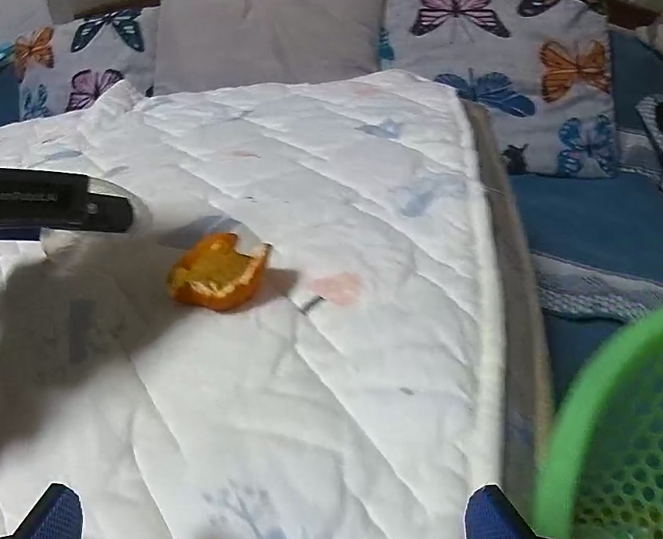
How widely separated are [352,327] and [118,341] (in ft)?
0.360

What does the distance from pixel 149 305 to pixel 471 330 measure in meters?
0.155

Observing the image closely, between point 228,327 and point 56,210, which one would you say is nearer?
point 56,210

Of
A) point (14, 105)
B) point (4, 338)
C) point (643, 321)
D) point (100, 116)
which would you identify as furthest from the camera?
point (14, 105)

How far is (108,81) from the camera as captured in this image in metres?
1.135

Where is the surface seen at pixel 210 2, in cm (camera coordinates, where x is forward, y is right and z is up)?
(106.3, -28.0, 69.9)

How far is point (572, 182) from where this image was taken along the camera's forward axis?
3.275ft

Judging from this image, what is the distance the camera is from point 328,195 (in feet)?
1.000

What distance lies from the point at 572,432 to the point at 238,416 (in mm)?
126

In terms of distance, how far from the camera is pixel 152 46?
1130 mm

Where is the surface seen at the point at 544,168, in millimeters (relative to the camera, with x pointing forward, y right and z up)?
(1014, 491, 247)

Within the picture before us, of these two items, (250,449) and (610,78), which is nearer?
(250,449)

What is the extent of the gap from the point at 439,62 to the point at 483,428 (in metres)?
0.999

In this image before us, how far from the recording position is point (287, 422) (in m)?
0.169

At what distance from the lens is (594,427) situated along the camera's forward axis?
151 mm

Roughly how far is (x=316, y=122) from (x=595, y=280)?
0.545 meters

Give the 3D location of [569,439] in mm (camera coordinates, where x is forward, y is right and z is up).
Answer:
(146, 86, -56)

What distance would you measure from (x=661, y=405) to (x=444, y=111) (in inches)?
12.43

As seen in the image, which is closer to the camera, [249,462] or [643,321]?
[249,462]

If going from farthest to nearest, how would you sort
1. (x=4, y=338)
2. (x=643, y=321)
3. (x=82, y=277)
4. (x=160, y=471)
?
1. (x=82, y=277)
2. (x=4, y=338)
3. (x=643, y=321)
4. (x=160, y=471)

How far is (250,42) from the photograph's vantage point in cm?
105.1

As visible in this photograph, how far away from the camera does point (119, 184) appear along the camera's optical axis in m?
0.350

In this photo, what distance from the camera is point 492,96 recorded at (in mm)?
982
